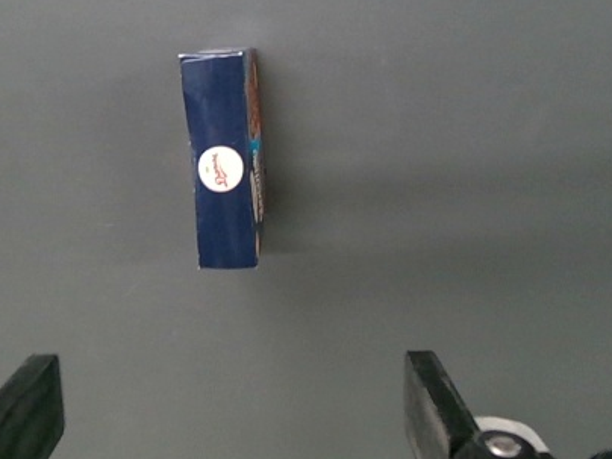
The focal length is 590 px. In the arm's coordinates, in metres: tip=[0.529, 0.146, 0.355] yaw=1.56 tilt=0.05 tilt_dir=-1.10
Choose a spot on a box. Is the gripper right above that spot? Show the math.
Box: pixel (223, 182)
Going straight down, the gripper lands at: (272, 146)
Offset right in the picture ≈ -0.029 m
Offset up in the picture ≈ -0.005 m
Picture right, in the arm's axes = (cos(yaw), sin(yaw)) = (cos(1.56), sin(1.56)) = (0.011, 1.000)
Picture up, in the arm's axes = (-sin(yaw), cos(yaw)) = (-1.000, 0.011)
Move = offset right * picture right + offset up * picture up = -0.029 * (0.011, 1.000) + (-0.005) * (-1.000, 0.011) = (0.005, -0.029) m
New position = tip + move = (0.529, 0.146) + (0.005, -0.029) = (0.534, 0.117) m
Distance to move = sqrt(0.005^2 + (-0.029)^2) = 0.029 m
Lined up (within 0.02 m)? 0.029 >= 0.02, so no
